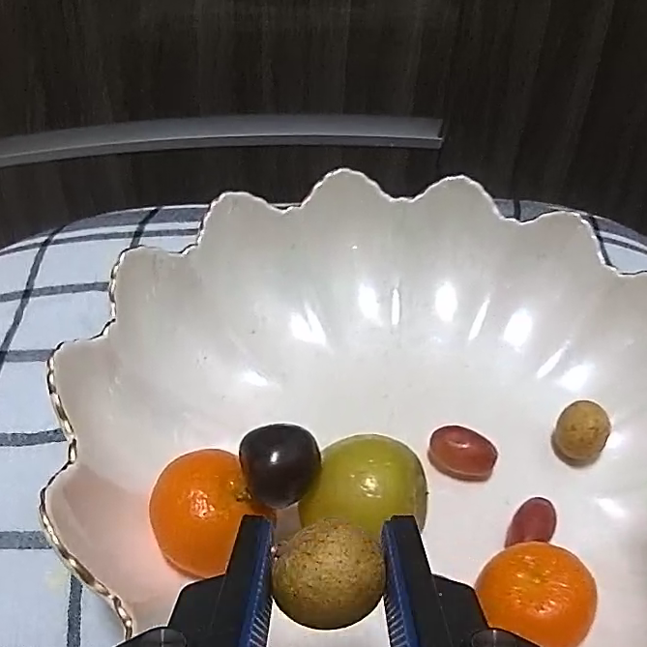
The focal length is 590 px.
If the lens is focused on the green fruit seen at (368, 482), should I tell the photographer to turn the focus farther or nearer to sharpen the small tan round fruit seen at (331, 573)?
nearer
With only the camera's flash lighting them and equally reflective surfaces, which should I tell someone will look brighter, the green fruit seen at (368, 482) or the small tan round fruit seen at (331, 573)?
the small tan round fruit
